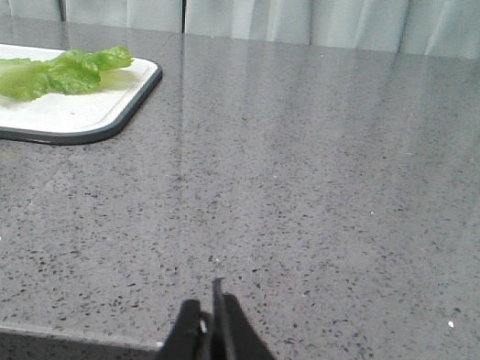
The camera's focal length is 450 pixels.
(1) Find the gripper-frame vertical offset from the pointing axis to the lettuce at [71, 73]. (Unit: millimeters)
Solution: Up: 41 mm
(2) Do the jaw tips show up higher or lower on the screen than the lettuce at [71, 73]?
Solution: Lower
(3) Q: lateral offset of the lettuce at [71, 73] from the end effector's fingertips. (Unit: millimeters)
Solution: Left: 128 mm
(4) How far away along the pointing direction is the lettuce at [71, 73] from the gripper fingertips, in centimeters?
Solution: 34.5 cm
